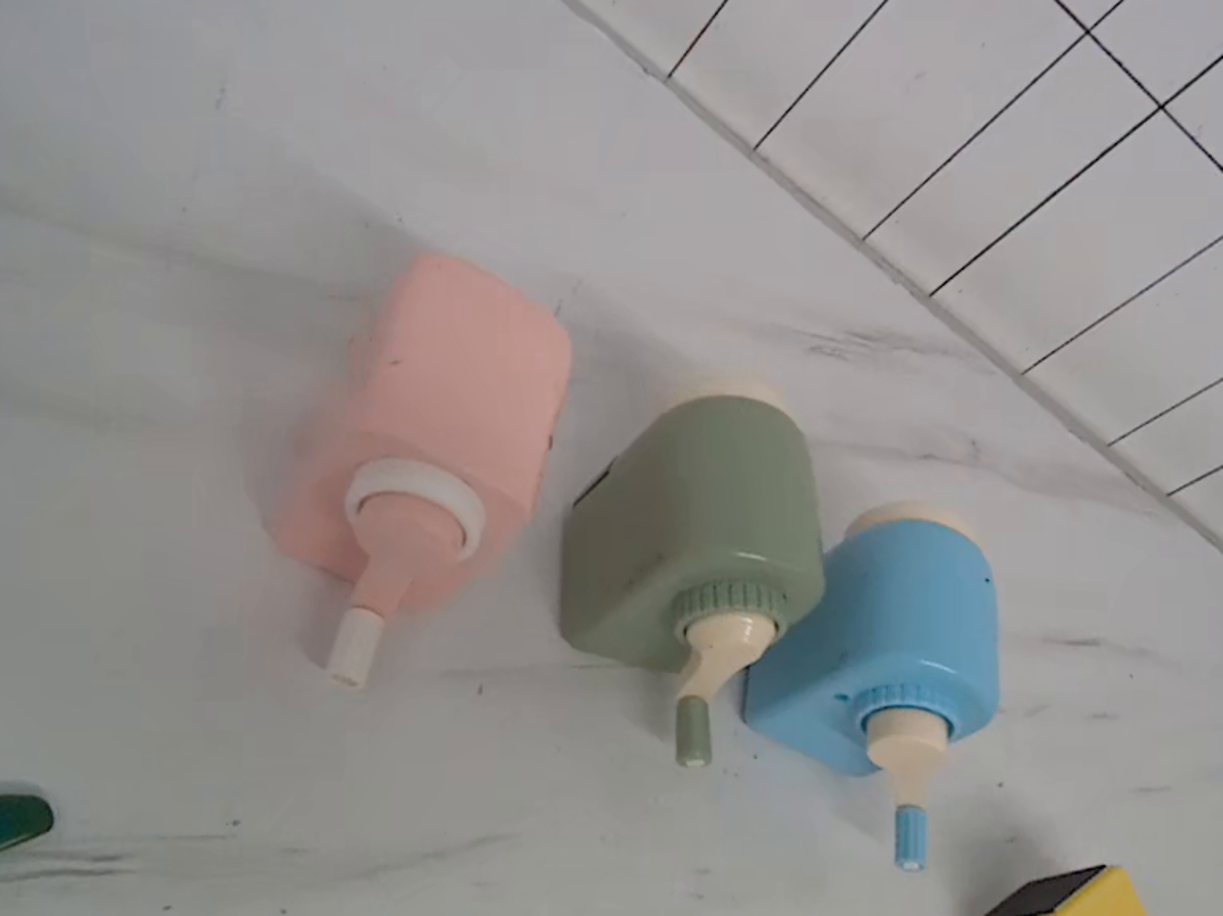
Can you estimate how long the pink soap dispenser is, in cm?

10.2 cm.

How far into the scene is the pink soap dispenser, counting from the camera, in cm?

26.2 cm.

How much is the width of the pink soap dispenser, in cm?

5.6 cm.

